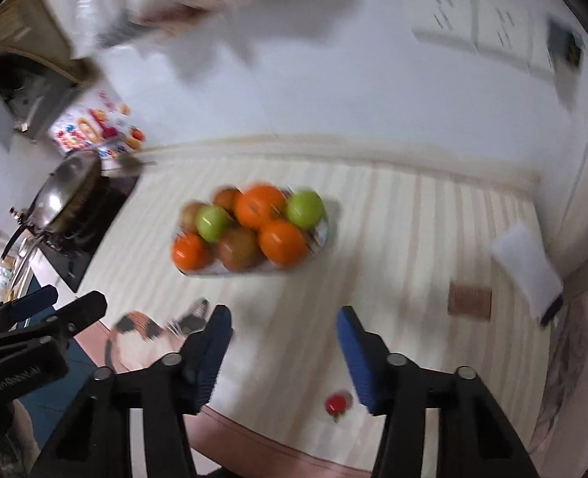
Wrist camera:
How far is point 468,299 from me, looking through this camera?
Around 28.1 centimeters.
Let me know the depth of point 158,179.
Around 61.0 centimeters.
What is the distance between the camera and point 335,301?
Around 33.1 centimeters.
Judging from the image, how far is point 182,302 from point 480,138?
Around 58.6 centimeters.
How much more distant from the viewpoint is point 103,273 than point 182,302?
Around 9.1 centimeters.
